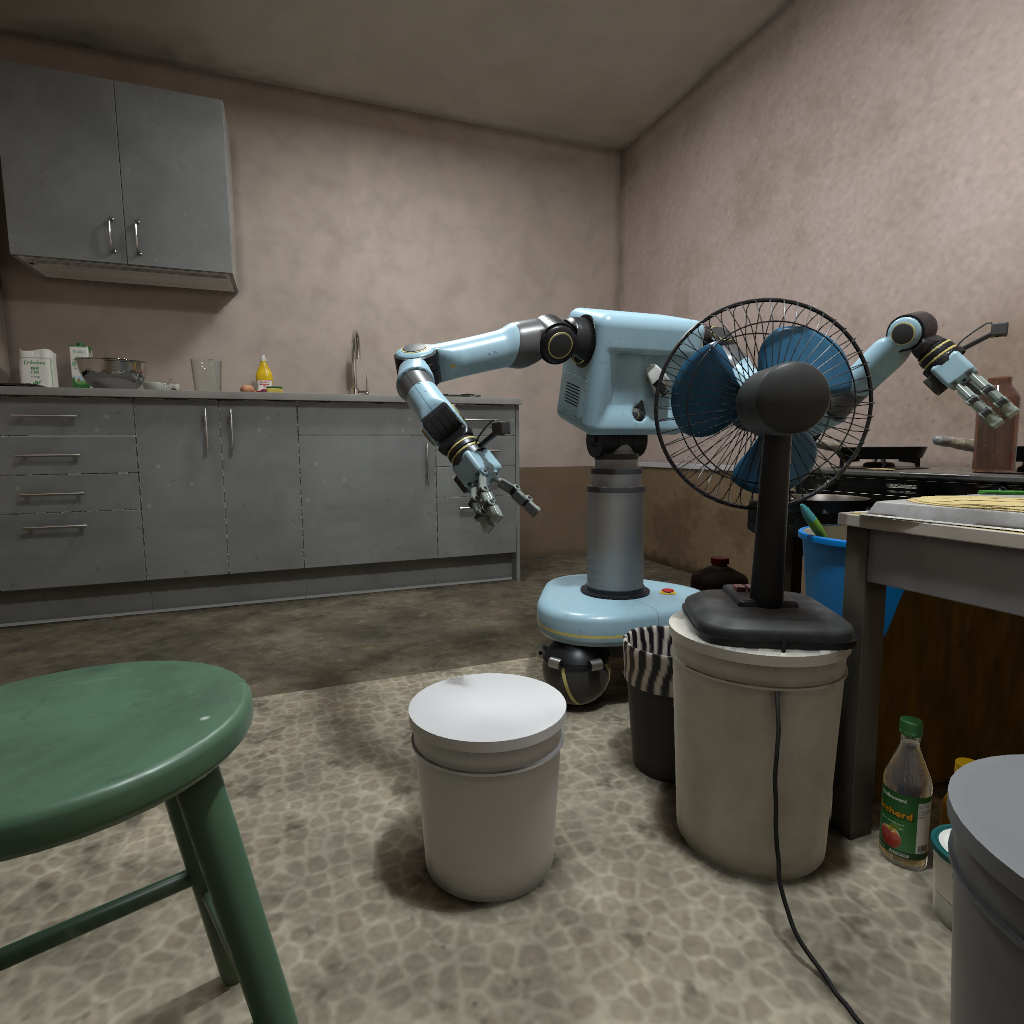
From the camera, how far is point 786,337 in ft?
3.25

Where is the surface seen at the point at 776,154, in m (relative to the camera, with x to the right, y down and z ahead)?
(1.110, -1.501, 2.463)

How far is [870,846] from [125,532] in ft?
8.45

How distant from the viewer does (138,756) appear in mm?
433

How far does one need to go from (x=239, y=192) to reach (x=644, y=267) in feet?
7.10

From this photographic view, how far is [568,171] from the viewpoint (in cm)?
345.8

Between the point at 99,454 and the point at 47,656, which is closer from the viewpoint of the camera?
the point at 47,656

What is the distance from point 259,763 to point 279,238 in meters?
2.63

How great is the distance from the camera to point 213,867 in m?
0.47

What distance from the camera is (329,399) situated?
2.52 meters

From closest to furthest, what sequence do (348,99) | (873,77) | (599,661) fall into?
(599,661) → (873,77) → (348,99)

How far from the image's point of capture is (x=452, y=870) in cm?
87.5

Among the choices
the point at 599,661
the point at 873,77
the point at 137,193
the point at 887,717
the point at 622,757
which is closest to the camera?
the point at 887,717

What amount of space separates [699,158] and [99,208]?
2.71 m

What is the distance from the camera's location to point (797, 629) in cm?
87.5

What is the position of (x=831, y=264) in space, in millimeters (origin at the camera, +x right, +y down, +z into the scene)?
(1221, -946, 2243)

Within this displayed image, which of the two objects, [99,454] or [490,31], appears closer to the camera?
[99,454]

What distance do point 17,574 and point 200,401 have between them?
930 millimetres

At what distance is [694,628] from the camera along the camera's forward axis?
0.94 metres

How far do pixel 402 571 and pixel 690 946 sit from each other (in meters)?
2.18

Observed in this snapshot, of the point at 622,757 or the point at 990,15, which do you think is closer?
the point at 622,757

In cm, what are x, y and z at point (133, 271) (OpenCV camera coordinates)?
(-162.1, -103.0, 251.3)

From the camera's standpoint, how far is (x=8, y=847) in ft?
1.19
